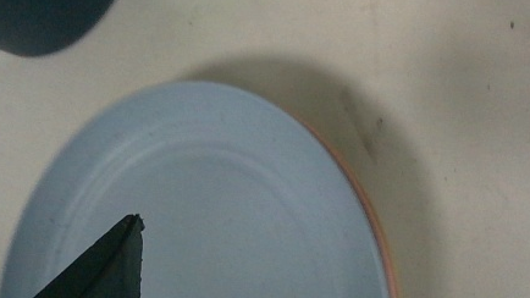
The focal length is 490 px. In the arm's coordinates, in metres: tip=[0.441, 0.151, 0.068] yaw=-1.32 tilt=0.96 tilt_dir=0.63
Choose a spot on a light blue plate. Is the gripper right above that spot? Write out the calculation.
Light blue plate: at (268, 297)
Spot straight below the gripper: (439, 253)
Gap right in the picture ≈ -0.081 m
Gap up in the picture ≈ -0.021 m
Picture right, in the arm's axes = (cos(yaw), sin(yaw)) = (cos(-1.32), sin(-1.32)) = (0.248, -0.969)
Picture up, in the arm's axes = (-sin(yaw), cos(yaw)) = (0.969, 0.248)
Move = gap right · picture right + gap up · picture up = -0.081 · (0.248, -0.969) + (-0.021) · (0.969, 0.248) = (-0.040, 0.073) m
Target = tip + move = (0.441, 0.151) + (-0.040, 0.073) = (0.401, 0.224) m
Length of the move = √((-0.040)² + 0.073²) = 0.083 m
Lined up (within 0.02 m)? 0.083 ≥ 0.02, so no
